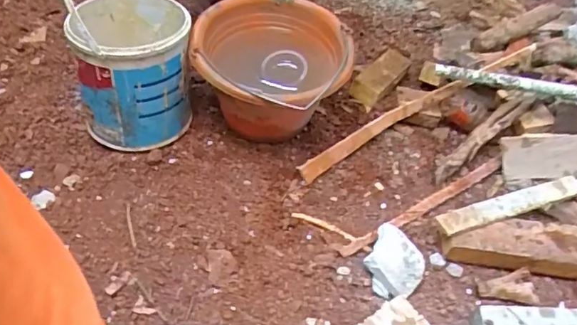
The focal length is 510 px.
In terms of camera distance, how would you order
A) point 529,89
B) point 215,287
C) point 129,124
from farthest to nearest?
point 529,89 → point 129,124 → point 215,287

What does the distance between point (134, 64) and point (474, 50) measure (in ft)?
2.334

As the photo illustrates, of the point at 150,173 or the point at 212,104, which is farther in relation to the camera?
the point at 212,104

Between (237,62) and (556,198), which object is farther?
(237,62)

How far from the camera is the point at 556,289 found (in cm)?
75.0

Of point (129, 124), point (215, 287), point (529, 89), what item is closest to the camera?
point (215, 287)

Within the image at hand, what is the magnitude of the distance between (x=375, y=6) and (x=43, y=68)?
83.5 centimetres

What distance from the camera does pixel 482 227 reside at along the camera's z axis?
730 mm

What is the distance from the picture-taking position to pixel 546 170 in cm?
85.6

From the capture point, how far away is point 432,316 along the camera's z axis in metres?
0.695

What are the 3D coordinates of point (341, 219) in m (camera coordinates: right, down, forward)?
(0.079, 0.087, 0.792)

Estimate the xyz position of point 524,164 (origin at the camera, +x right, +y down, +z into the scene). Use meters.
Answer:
(0.387, 0.002, 0.864)

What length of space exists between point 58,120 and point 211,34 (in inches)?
12.78

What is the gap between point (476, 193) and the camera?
86.1 cm

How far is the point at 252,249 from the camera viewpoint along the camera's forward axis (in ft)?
2.397

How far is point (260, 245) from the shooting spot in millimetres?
736

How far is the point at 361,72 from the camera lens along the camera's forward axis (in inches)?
39.51

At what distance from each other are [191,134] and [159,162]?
8.5 centimetres

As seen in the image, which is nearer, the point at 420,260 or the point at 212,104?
the point at 420,260

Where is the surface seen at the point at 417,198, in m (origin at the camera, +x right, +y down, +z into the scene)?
(0.206, 0.057, 0.835)

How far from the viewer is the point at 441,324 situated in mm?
688

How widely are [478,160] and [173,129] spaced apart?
1.725 ft

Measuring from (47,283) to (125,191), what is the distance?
0.566 m
